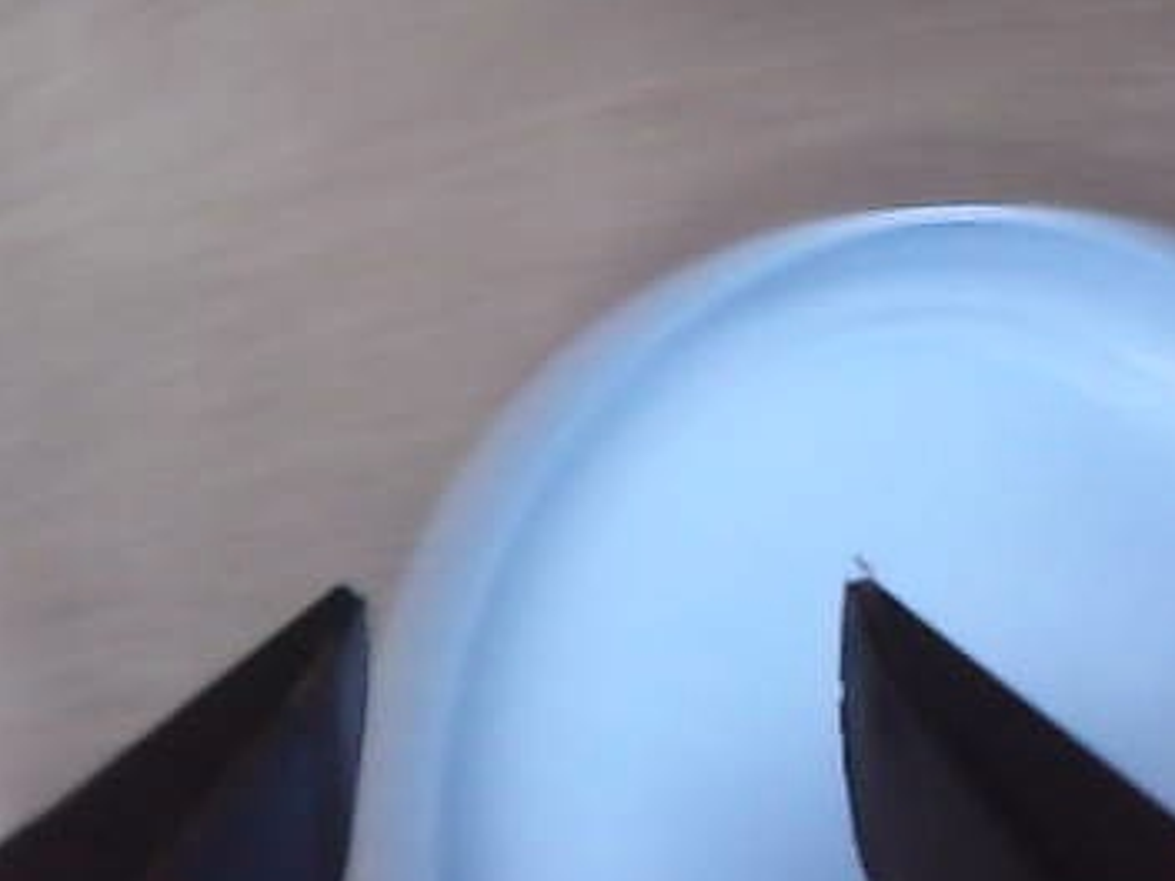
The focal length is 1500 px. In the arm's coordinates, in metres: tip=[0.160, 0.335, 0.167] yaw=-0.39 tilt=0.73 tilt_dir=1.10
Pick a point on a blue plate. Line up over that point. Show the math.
Blue plate: at (1163, 495)
Spot straight below the gripper: (530, 738)
Error right in the picture ≈ 0.116 m
Error up in the picture ≈ 0.046 m
Picture right, in the arm's axes = (cos(yaw), sin(yaw)) = (cos(-0.39), sin(-0.39)) = (0.925, -0.380)
Picture up, in the arm's axes = (-sin(yaw), cos(yaw)) = (0.380, 0.925)
Move = error right * picture right + error up * picture up = 0.116 * (0.925, -0.380) + 0.046 * (0.380, 0.925) = (0.125, -0.002) m
New position = tip + move = (0.160, 0.335) + (0.125, -0.002) = (0.285, 0.333) m
Distance to move = sqrt(0.125^2 + (-0.002)^2) = 0.125 m
Lined up before moving (within 0.02 m)? 0.125 >= 0.02, so no
